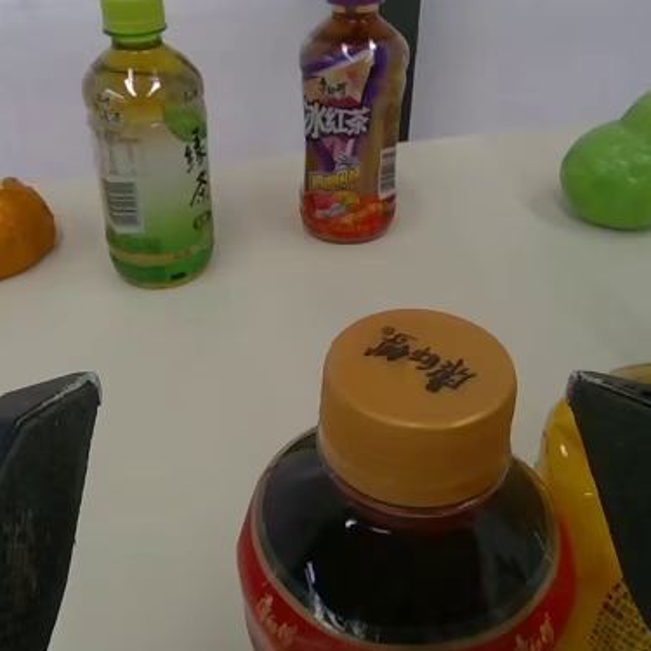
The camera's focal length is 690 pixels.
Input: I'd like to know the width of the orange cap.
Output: 2.8 centimetres
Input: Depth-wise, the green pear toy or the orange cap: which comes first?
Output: the orange cap
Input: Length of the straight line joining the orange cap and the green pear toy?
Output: 38.5 centimetres
